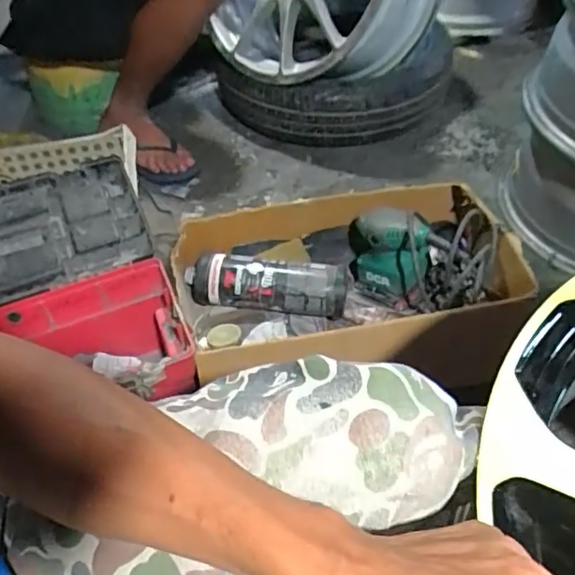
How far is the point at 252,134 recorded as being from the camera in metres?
1.34

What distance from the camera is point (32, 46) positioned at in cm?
117.7

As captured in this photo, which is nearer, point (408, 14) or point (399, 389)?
point (399, 389)

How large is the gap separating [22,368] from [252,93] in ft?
3.56

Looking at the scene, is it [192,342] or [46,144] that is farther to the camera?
[46,144]

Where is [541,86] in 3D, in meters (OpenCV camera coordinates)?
(0.412, -0.326, 0.923)

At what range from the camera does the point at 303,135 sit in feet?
4.15

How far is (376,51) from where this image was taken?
1.16m

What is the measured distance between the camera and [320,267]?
2.859 feet

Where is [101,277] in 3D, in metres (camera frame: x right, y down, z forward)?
(-0.265, -0.014, 0.810)

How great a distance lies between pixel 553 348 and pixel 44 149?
1008 millimetres

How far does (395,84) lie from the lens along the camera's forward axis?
1136 millimetres

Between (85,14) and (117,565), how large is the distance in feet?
3.61

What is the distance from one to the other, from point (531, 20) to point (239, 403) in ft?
5.01

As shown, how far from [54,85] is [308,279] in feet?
2.83

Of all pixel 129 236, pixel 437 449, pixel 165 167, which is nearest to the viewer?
pixel 437 449

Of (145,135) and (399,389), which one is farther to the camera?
(145,135)

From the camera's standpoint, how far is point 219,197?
3.790ft

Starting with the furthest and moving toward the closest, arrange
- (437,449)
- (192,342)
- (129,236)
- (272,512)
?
(129,236) → (192,342) → (437,449) → (272,512)

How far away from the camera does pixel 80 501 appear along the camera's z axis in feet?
0.99

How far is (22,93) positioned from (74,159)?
0.72 meters

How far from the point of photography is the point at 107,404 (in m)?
0.32

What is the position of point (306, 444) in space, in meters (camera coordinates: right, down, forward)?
(0.011, 0.090, 0.325)
